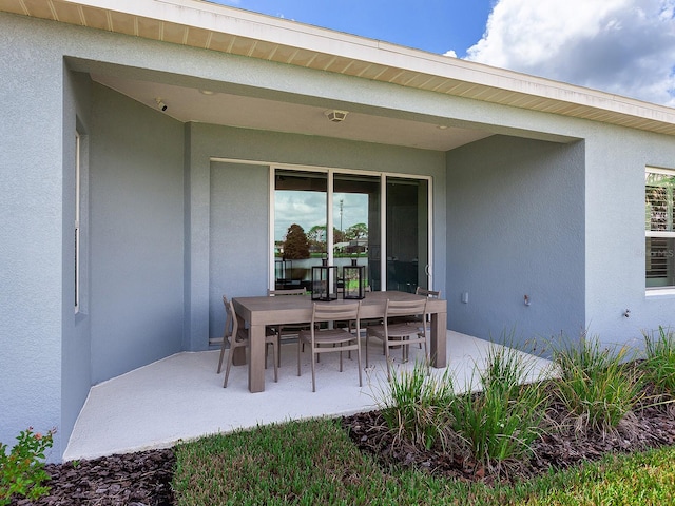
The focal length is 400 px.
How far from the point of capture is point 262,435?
2838mm

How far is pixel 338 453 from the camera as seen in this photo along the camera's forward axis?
2592mm

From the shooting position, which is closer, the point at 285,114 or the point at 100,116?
the point at 100,116

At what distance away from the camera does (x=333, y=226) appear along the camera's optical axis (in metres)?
6.30

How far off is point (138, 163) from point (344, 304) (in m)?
2.85

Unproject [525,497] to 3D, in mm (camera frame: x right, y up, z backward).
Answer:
(1009, -1309, -2150)

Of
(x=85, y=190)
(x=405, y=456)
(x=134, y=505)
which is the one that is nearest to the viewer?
(x=134, y=505)

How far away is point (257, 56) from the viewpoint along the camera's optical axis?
122 inches

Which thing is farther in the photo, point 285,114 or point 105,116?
point 285,114

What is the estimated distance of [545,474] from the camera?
2.38m

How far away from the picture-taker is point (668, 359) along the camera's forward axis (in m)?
3.51

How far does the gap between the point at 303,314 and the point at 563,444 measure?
239 cm

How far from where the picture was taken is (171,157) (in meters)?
5.16

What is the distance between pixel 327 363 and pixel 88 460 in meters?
2.70

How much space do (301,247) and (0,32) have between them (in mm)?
4144

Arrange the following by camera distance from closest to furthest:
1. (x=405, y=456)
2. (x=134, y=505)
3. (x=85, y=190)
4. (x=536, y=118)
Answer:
(x=134, y=505) → (x=405, y=456) → (x=85, y=190) → (x=536, y=118)

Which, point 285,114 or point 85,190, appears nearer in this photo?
point 85,190

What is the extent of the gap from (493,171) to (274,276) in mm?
3645

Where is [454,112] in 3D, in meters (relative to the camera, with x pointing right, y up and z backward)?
(1.14, 1.38, -3.94)

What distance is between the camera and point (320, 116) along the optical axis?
5.14 metres

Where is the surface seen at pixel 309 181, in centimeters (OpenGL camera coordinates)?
(-43, 109, -615)

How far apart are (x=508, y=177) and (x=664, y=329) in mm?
2879

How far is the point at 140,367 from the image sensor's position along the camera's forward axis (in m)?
4.63
